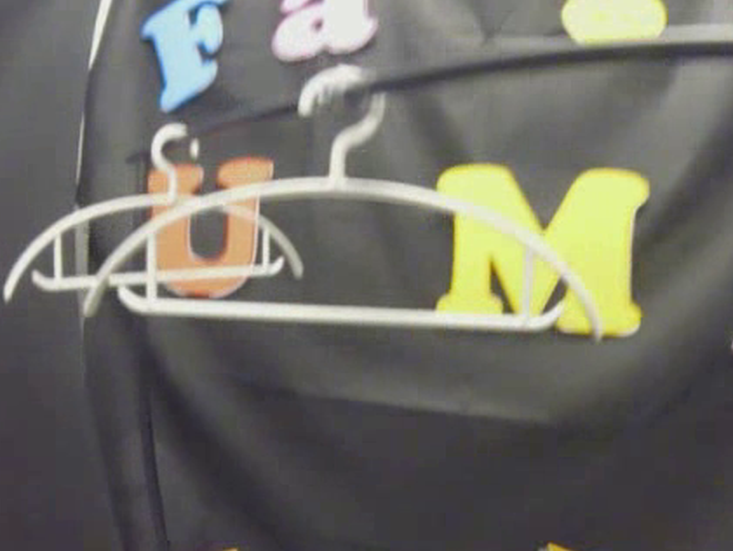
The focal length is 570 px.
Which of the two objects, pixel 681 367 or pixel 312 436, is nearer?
pixel 681 367

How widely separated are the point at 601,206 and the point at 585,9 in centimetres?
43.5

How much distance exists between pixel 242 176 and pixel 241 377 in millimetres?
422

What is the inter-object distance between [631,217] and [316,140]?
56.0cm

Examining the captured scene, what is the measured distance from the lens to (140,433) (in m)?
1.04

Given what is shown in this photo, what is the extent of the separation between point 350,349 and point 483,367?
22.6 centimetres

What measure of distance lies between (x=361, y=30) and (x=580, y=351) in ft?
2.54

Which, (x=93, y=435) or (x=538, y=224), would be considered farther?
(x=93, y=435)

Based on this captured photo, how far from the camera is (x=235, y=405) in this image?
3.298 feet

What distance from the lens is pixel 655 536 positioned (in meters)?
0.80

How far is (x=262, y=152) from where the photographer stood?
1009 millimetres

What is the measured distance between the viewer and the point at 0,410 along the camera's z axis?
0.93 m

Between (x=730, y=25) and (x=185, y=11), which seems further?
(x=185, y=11)

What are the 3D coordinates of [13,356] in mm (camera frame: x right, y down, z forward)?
(-718, 160, 960)

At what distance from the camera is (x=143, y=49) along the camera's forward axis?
1114mm

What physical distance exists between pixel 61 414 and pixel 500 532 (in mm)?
917

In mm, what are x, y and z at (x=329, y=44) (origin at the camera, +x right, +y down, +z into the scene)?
(-75, -512, 1006)

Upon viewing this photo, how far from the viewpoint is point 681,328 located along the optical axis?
79.3cm

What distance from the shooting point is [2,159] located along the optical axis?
0.95 metres

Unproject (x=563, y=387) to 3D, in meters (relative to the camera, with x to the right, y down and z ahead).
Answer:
(0.318, 0.201, 0.844)

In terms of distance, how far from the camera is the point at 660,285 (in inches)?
31.96
